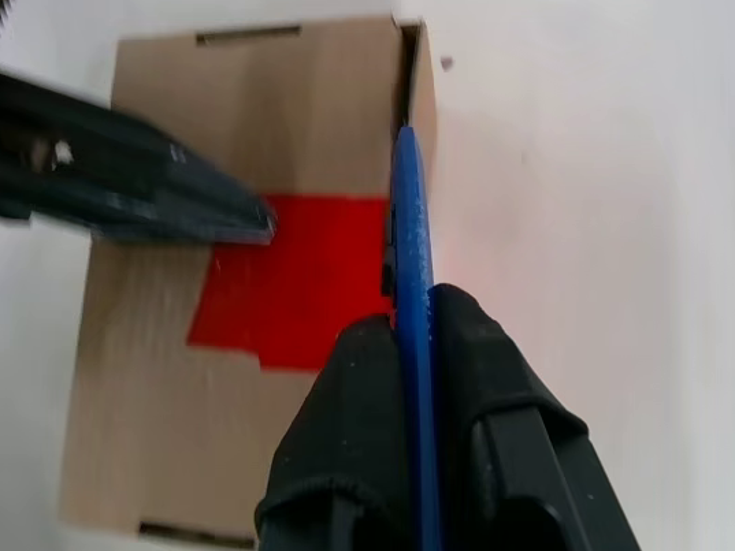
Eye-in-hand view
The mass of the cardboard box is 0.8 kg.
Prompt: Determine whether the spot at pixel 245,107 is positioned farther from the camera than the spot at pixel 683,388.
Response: Nope.

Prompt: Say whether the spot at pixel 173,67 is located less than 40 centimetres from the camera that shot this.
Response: Yep.

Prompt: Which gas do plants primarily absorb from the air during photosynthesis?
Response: Carbon dioxide

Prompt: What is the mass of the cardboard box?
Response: 0.8 kg

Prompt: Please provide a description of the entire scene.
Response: A dark gripper at the bottom of the view holds a slender tool upright between its fingers, beside a cardboard box that lies on a pale surface. A patch of contrasting material covers part of the box. Another dark, pointed implement or gripper reaches in from the left.

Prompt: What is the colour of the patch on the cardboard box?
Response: Bright red

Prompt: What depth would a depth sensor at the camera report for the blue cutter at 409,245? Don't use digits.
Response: Nine centimetres.

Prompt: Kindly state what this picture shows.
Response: The picture shows a robotic gripper holding a thin object next to a cardboard box on a light surface.

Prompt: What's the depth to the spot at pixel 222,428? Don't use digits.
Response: Thirteen centimetres.

